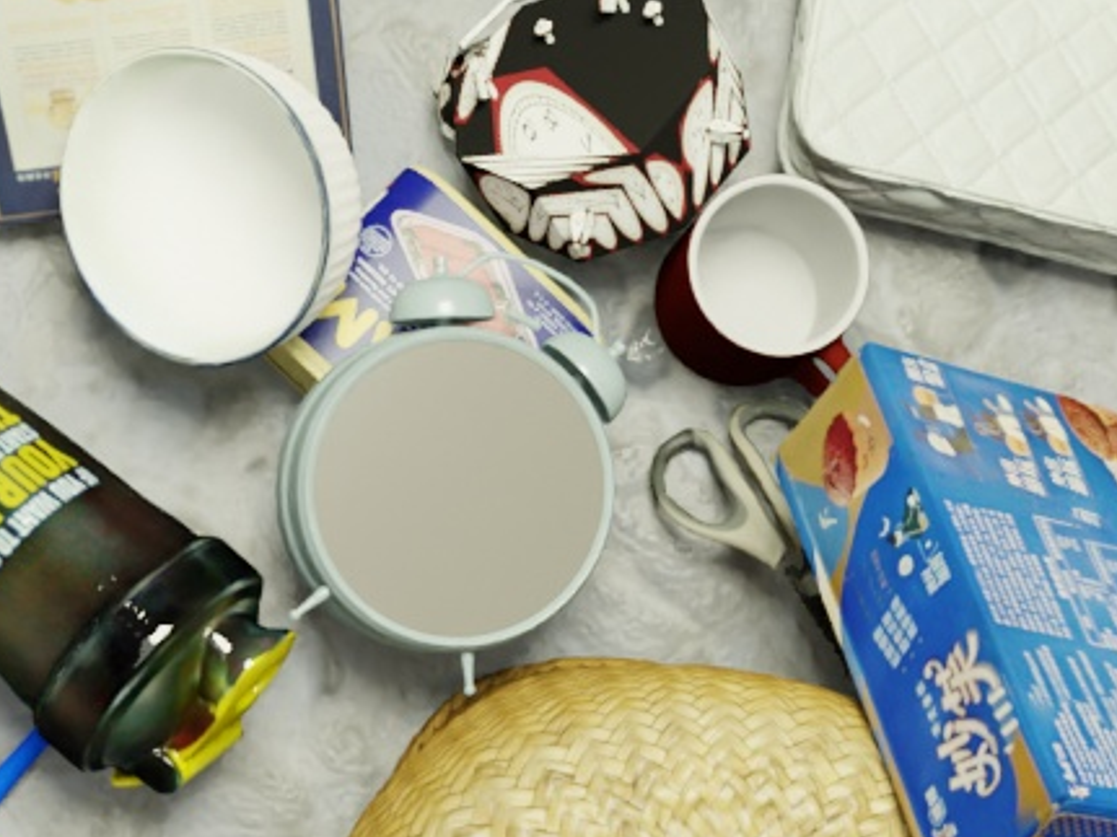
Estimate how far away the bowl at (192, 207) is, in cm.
88.9
